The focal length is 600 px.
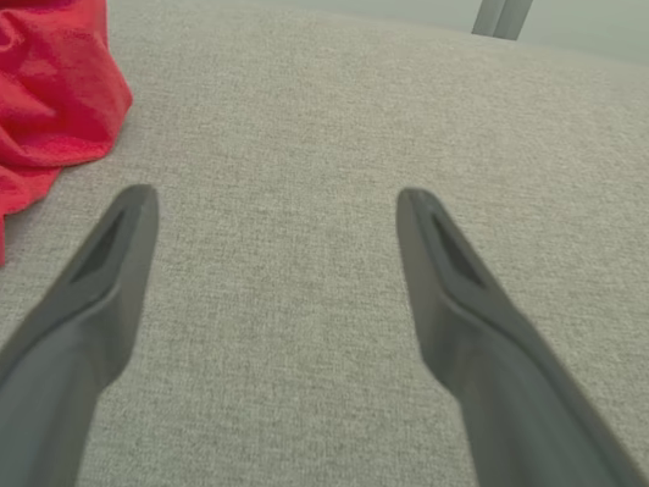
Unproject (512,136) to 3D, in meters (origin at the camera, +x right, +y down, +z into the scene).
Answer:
(0.108, -0.063, 0.351)

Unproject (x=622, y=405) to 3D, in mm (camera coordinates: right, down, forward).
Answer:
(109, 59, 236)

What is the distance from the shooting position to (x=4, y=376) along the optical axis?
6.6cm

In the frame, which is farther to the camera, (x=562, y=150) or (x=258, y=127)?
(x=562, y=150)

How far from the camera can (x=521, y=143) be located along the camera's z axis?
0.346m

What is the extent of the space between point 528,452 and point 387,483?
14.2 cm

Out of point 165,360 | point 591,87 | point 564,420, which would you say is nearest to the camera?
point 564,420

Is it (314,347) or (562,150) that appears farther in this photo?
(562,150)

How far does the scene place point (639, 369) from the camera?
9.76 inches

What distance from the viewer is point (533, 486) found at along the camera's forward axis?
6.7 centimetres

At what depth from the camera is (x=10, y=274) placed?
21.6 cm

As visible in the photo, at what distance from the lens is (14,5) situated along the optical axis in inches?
9.07

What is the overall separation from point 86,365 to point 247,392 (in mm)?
138

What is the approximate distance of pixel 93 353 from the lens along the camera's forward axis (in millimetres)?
77

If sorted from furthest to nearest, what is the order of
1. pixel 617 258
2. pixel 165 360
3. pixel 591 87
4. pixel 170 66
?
pixel 591 87 → pixel 170 66 → pixel 617 258 → pixel 165 360

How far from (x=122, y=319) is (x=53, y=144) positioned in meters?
0.208

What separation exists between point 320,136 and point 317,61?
3.67 inches

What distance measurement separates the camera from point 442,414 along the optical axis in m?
0.218

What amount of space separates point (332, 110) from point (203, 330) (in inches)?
6.63

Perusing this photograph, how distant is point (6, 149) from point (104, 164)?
0.047 metres

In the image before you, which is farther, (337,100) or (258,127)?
(337,100)

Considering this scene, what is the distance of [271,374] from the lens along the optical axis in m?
0.214

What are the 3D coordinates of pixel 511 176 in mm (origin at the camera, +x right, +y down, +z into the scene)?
(97, -36, 319)
